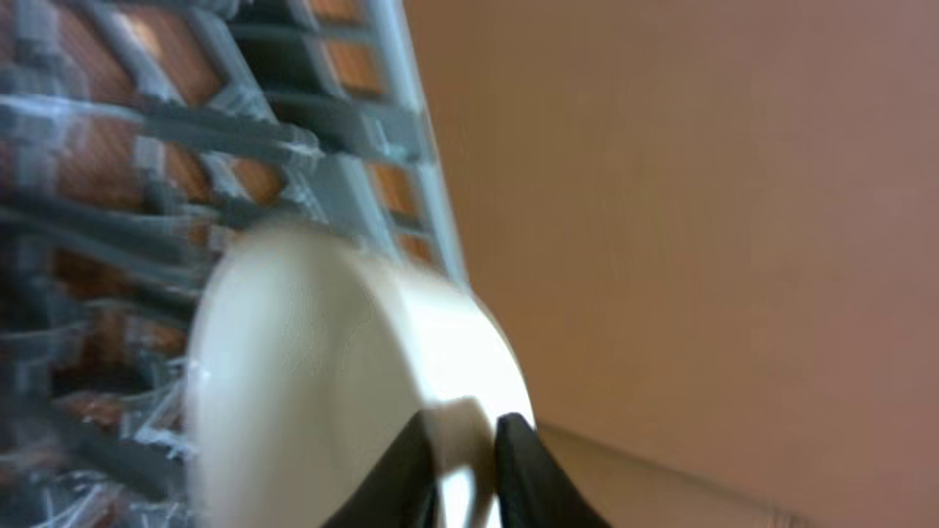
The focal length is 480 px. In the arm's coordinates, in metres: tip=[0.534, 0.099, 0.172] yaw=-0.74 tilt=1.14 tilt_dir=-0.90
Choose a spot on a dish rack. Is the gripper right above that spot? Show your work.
Dish rack: at (207, 115)
Spot straight below the gripper: (6, 251)
Offset right in the image: about 0.062 m
Offset up in the image: about 0.033 m
Image right, in the arm's axes = (cos(yaw), sin(yaw)) = (cos(-0.74), sin(-0.74)) = (0.738, -0.674)
Image up, in the arm's axes = (-sin(yaw), cos(yaw)) = (0.674, 0.738)
Move = offset right * image right + offset up * image up = 0.062 * (0.738, -0.674) + 0.033 * (0.674, 0.738) = (0.068, -0.017) m
Goal = tip + move = (0.534, 0.099) + (0.068, -0.017) = (0.602, 0.082) m
Length of the move = sqrt(0.068^2 + (-0.017)^2) = 0.070 m
Lined up (within 0.02 m)? 0.070 >= 0.02, so no
